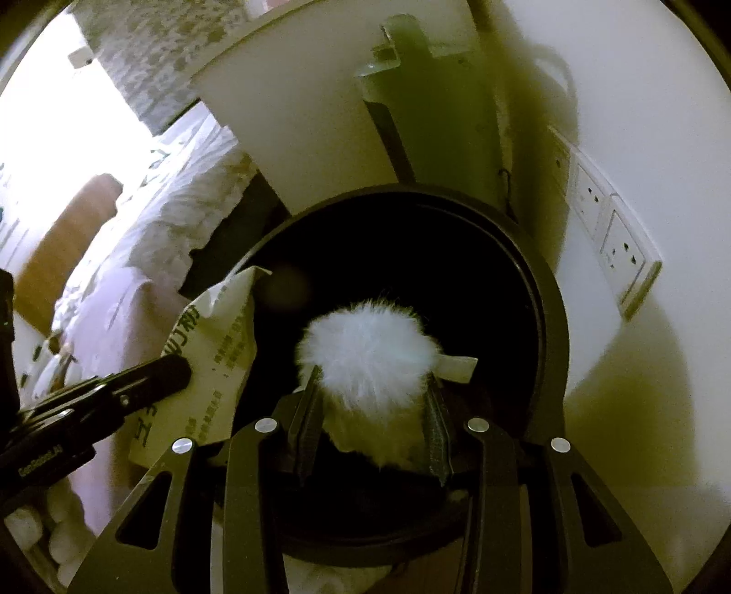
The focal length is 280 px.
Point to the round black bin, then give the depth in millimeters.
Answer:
[555,320], 119 millimeters

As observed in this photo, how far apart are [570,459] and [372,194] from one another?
0.751ft

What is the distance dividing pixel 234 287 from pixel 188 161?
1533 mm

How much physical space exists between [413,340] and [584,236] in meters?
0.327

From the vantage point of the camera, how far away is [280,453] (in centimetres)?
7.0

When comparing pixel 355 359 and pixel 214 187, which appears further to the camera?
pixel 214 187

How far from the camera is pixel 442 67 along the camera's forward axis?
0.802 ft

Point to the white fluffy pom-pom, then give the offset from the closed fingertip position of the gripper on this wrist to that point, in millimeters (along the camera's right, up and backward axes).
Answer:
[369, 352], offset (0, 18, 20)

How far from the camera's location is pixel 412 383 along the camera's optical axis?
0.101 m

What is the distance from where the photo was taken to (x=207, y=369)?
125mm

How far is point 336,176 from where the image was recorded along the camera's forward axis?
2.016ft

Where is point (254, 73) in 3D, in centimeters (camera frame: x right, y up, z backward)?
(-22.5, 45.8, -38.6)

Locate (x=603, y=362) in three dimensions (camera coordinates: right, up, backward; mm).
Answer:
(299, -74, -259)

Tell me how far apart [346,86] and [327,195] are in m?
0.293

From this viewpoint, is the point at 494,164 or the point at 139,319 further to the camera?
the point at 494,164

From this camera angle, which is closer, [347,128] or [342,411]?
[342,411]

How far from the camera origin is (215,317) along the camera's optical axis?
130mm

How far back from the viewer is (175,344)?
119mm

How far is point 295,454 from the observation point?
70 millimetres
